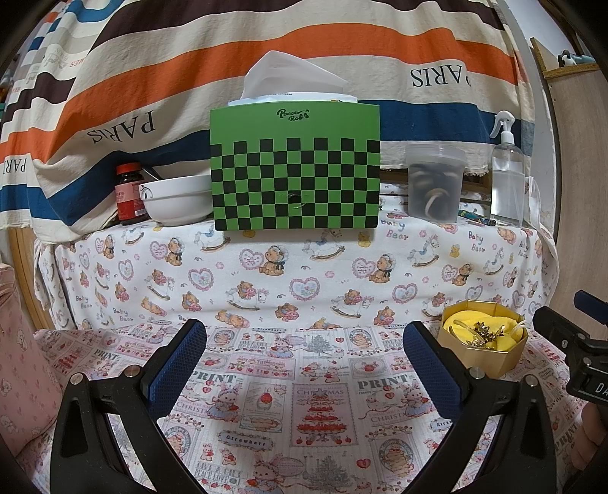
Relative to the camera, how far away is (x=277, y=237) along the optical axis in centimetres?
26.0

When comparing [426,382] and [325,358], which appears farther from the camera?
[325,358]

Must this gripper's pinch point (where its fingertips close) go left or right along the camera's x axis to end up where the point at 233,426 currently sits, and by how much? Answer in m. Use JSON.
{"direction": "left", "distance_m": 0.057}

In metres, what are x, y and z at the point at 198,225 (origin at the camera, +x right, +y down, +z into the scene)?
(-0.129, -0.035, 0.266)

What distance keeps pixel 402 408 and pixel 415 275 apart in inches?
6.65

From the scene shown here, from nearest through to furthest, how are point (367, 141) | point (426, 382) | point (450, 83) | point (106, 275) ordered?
point (426, 382), point (367, 141), point (450, 83), point (106, 275)

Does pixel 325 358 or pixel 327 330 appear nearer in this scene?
pixel 325 358

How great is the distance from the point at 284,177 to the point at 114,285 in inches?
12.16

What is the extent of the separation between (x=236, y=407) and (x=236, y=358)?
7.1 cm

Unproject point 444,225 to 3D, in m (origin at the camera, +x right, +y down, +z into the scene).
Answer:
(0.182, -0.036, 0.259)

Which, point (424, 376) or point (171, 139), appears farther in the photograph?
point (171, 139)

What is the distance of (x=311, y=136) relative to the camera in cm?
20.4

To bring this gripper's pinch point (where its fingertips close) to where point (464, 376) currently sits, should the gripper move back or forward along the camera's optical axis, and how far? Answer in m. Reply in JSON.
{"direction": "back", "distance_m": 0.073}

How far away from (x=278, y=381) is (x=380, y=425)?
0.353 ft

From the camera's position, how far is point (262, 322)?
29.6 cm

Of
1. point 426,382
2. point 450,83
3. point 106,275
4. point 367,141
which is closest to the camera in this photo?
point 426,382

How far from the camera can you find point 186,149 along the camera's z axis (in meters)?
0.322

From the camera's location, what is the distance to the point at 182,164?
13.63 inches

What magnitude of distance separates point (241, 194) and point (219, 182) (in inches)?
1.03

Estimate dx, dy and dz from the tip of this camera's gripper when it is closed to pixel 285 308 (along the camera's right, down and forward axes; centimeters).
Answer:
(-2.1, 3.4, 15.7)

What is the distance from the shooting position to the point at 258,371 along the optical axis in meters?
0.218

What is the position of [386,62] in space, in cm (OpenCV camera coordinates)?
(12.7, -29.0, 24.7)

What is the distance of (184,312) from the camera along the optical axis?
29.4 cm

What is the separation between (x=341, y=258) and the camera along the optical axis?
0.267 metres

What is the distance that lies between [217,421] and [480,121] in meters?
0.517

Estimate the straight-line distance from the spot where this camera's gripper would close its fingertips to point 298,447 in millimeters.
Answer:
116

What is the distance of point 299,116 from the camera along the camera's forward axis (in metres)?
0.196
